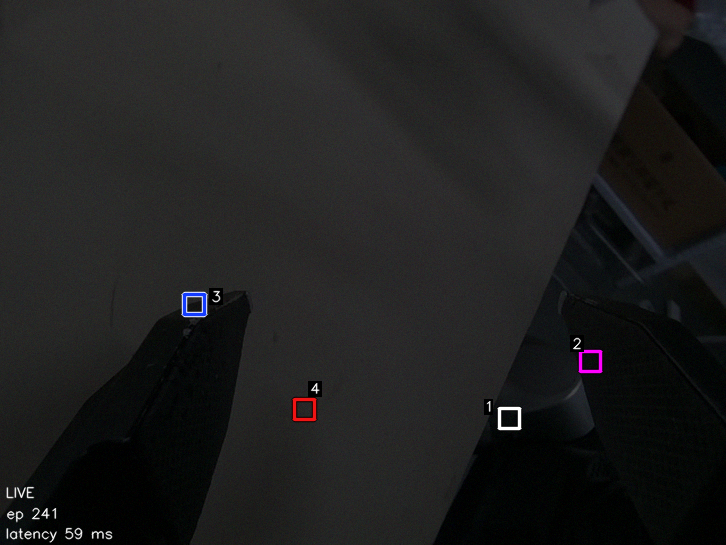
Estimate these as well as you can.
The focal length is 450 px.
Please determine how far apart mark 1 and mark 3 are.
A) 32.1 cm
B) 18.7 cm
A
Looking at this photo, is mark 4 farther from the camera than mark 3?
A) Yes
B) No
A
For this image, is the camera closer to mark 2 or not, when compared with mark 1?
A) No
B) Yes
B
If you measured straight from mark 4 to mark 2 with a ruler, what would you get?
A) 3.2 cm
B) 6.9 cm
B
